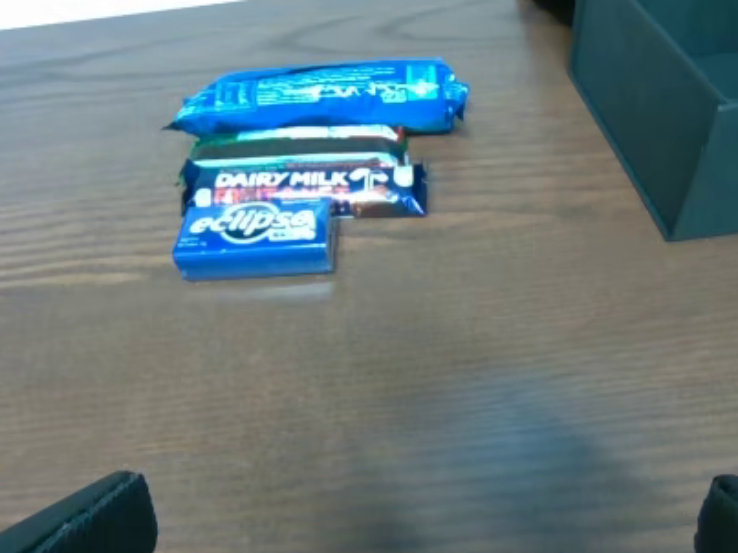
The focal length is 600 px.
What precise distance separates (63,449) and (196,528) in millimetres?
74

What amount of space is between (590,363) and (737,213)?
0.115 meters

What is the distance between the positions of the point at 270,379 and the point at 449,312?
0.291 ft

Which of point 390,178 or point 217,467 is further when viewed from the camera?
point 390,178

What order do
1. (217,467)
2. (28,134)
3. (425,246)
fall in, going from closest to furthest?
(217,467) → (425,246) → (28,134)

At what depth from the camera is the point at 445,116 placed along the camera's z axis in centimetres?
36.3

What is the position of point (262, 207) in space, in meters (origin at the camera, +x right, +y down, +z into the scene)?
(-0.055, -0.036, 0.319)

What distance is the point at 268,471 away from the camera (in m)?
0.239

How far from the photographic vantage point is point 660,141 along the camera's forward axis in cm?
29.3

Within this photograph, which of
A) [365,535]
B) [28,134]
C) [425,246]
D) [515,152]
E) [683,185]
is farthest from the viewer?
[28,134]

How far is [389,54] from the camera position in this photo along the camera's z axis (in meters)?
0.467

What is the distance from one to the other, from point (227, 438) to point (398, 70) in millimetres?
234

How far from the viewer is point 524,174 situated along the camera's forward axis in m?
0.348

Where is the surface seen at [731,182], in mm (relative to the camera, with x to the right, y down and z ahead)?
(171, -45, 267)

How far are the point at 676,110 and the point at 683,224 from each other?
55mm

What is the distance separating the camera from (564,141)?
36.5cm

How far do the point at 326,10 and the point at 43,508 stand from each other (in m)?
0.449

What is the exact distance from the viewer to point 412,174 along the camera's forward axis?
33.4 centimetres

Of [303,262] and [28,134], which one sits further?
[28,134]

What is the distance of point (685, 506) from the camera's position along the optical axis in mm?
206

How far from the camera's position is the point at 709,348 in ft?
0.821

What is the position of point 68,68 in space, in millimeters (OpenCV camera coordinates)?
(-242, -168, 506)

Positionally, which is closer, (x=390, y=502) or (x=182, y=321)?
(x=390, y=502)
